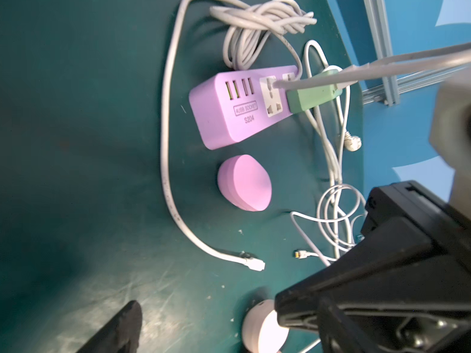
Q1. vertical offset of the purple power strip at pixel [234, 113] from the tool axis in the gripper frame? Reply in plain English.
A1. You'd move 6.6 cm up.

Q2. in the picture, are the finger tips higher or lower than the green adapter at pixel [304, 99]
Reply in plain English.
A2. The finger tips are lower in the picture.

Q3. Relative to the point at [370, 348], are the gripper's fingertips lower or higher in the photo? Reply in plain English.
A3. In the photo, the gripper's fingertips appear higher than the point at [370, 348].

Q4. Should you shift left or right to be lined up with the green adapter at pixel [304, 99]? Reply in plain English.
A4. My answer: right.

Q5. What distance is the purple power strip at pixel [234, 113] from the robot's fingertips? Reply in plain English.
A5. The gap is 11.9 cm.

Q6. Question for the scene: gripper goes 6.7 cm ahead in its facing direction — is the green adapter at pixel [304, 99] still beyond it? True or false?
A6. True

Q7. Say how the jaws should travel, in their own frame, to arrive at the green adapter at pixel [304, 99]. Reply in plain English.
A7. Move 7.8 cm right, 7.1 cm up and 16.3 cm forward.

